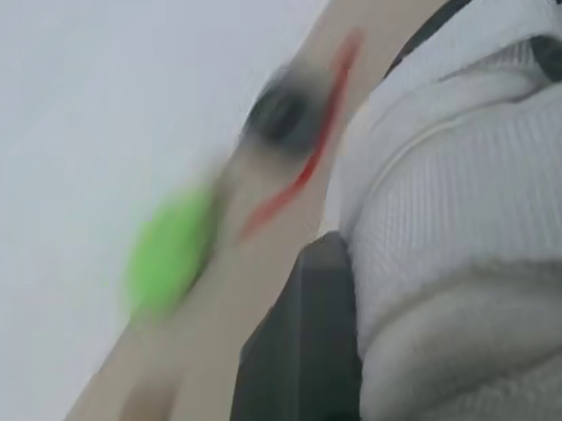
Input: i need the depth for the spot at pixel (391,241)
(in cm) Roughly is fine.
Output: 6
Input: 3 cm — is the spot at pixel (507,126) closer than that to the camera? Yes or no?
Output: no
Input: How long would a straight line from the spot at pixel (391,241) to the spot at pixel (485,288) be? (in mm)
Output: 13
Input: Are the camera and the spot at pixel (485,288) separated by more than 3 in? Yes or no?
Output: no
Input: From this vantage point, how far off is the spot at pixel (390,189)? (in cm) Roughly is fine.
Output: 7
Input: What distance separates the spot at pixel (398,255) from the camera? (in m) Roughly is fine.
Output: 0.06
